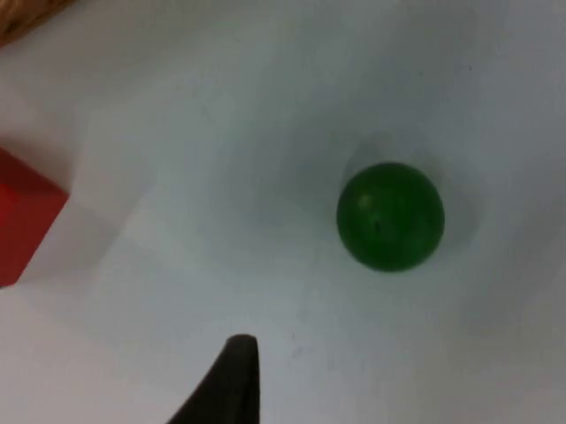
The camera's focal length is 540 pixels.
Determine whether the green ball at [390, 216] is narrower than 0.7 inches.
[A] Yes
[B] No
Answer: B
